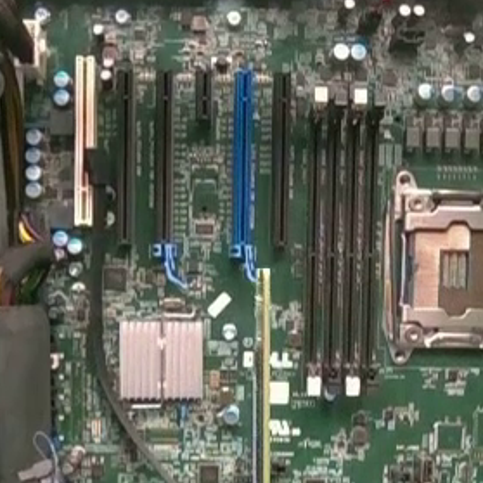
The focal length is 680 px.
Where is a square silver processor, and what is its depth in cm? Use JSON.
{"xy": [160, 352], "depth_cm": 36.3}
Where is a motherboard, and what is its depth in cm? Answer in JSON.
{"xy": [338, 149], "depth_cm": 36.2}
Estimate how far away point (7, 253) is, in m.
0.299
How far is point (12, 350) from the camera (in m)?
0.276
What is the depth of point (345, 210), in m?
0.364
